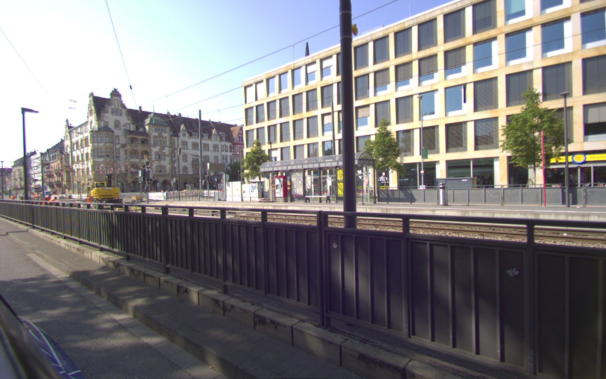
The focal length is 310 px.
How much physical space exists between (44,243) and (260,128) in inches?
1769

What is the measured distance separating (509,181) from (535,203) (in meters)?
18.6

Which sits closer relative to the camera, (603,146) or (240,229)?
(240,229)

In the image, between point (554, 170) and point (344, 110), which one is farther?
point (554, 170)

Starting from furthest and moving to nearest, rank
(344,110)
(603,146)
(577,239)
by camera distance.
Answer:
(603,146), (577,239), (344,110)

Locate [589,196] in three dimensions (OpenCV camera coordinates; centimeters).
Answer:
(1162, 33, 1257)

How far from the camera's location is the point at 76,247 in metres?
7.01

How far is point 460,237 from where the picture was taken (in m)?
7.97

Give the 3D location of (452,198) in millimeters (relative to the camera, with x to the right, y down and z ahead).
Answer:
(7810, 506, 15938)

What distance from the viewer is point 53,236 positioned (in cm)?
867

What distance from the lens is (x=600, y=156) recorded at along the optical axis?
1001 inches

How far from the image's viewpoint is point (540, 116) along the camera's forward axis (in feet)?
75.0

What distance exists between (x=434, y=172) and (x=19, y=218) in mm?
39978

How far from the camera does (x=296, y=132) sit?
47.1 meters

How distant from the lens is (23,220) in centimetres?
1203

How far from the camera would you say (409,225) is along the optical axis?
10616 mm

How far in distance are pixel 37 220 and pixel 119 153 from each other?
75.2 m

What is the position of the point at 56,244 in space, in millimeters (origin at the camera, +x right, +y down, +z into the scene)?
(-6147, 1398, 8003)

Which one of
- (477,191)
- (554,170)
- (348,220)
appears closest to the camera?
(348,220)

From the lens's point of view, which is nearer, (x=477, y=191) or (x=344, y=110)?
(x=344, y=110)

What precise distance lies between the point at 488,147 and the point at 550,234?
24.7 metres

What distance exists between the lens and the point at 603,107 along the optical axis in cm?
2530

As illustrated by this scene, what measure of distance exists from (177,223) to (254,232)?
153 inches
